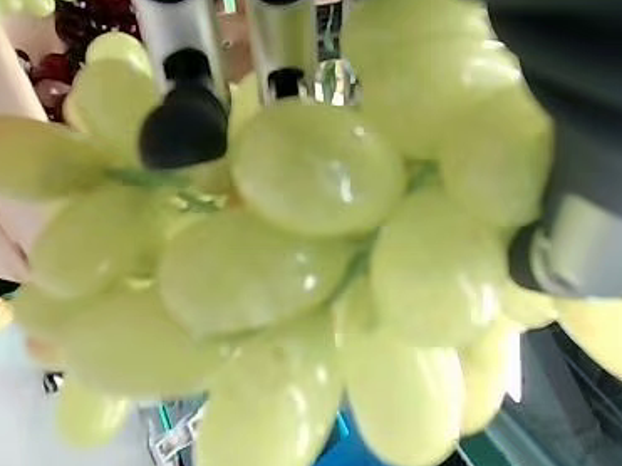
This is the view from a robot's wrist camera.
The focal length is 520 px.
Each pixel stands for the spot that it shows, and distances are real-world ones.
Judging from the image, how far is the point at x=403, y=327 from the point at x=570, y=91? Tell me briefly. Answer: Straight line: 48 mm.
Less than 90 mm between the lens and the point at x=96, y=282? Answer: No
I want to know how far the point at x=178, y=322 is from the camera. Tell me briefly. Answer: It's roughly 100 mm from the lens.
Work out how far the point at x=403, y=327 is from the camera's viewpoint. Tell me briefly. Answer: Estimated at 91 mm.
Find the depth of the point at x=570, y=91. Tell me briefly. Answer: It's 61 mm away.
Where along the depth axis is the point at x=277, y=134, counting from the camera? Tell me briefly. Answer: The depth is 88 mm.
